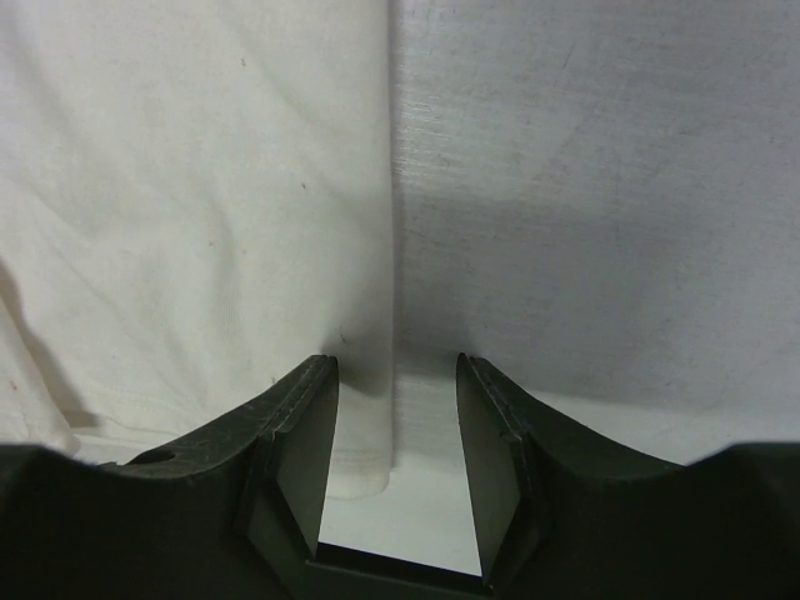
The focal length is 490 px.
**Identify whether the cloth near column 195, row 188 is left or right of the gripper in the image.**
Left

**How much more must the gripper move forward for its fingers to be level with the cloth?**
1.1 inches

